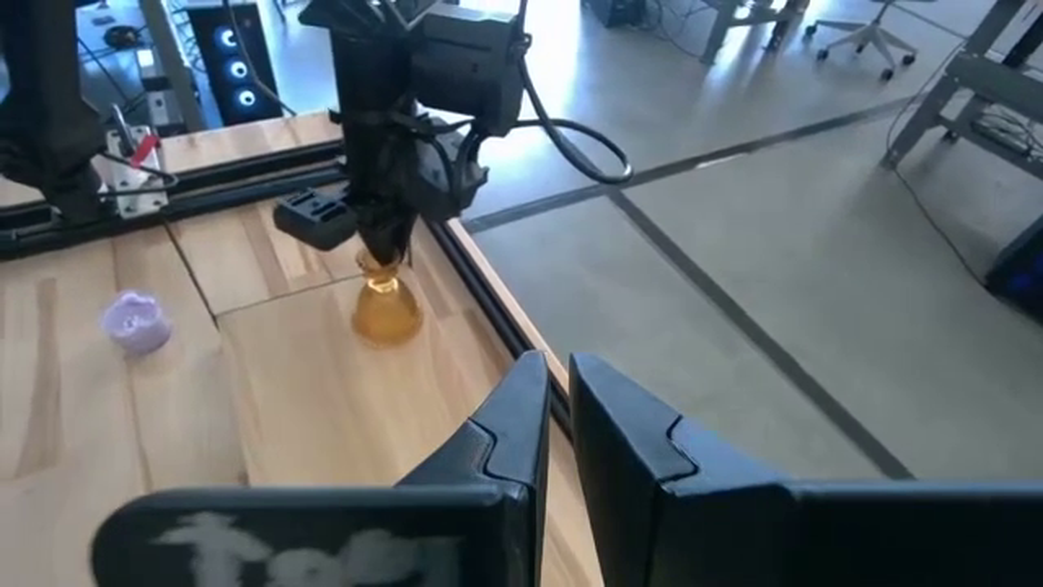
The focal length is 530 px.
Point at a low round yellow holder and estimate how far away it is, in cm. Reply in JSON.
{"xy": [388, 317], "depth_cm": 50.4}
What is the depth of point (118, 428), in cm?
47.6
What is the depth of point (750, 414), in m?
1.543
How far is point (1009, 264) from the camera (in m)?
1.955
